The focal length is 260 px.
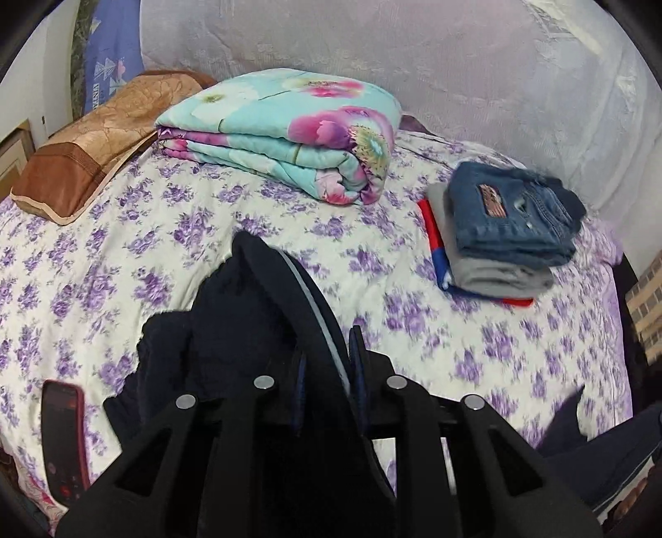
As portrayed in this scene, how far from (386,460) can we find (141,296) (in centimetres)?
29.5

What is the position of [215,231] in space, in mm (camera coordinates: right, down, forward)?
(-141, -50, 299)

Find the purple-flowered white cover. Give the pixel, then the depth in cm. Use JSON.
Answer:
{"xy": [476, 331], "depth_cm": 30.4}

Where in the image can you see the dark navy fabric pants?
(232,315)

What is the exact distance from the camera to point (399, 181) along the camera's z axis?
1.640 feet

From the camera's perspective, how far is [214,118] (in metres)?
0.344

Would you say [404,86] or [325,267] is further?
[404,86]

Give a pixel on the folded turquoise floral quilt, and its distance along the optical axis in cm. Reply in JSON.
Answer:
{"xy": [281, 137], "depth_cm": 34.5}

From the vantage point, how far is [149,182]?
1.059 feet

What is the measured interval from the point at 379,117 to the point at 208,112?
31.3cm

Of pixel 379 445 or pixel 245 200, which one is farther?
pixel 245 200

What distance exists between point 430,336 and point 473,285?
10.1 cm

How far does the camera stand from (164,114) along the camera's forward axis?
13.75 inches

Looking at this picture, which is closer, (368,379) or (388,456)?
(368,379)

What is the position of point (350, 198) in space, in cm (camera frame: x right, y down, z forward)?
(3.6, -11.0, 37.5)

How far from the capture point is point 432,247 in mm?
386

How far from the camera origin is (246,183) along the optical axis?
36.7 cm

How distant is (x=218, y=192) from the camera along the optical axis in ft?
1.116

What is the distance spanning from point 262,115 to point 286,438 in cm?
41.7

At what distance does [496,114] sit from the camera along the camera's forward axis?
49.8 cm
